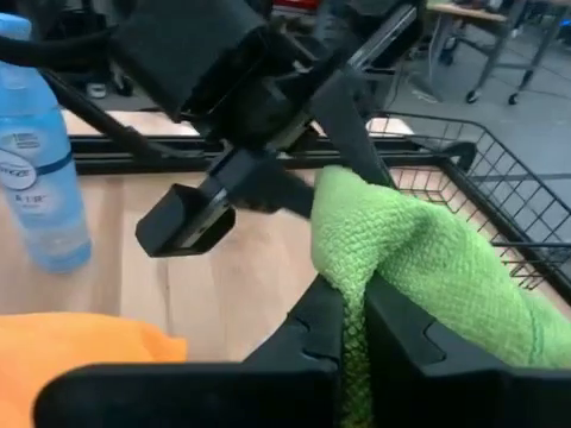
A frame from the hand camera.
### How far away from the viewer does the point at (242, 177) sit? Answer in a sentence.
Its depth is about 17.8 centimetres.

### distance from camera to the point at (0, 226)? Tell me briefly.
Roughly 44.9 centimetres from the viewpoint.

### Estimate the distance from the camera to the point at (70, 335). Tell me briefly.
Maybe 30.7 centimetres.

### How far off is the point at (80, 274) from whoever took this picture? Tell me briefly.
Approximately 41.4 centimetres.

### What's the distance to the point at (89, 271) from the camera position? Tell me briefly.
Looks like 41.7 centimetres.

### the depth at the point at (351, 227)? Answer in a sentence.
It's about 9.9 centimetres away.

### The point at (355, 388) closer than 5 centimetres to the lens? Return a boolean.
false

